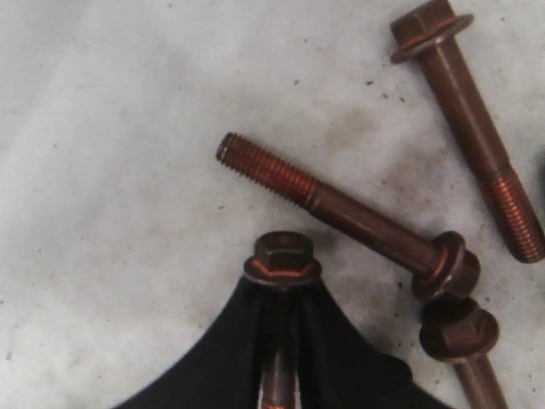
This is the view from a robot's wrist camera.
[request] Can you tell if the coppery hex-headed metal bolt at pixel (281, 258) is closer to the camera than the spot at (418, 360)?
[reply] Yes
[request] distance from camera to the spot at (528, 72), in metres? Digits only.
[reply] 0.112
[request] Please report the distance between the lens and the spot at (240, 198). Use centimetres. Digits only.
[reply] 11.6
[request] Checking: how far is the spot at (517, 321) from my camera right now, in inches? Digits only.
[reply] 4.9
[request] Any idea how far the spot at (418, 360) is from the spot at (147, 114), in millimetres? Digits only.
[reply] 104
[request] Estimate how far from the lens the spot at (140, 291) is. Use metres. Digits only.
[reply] 0.120
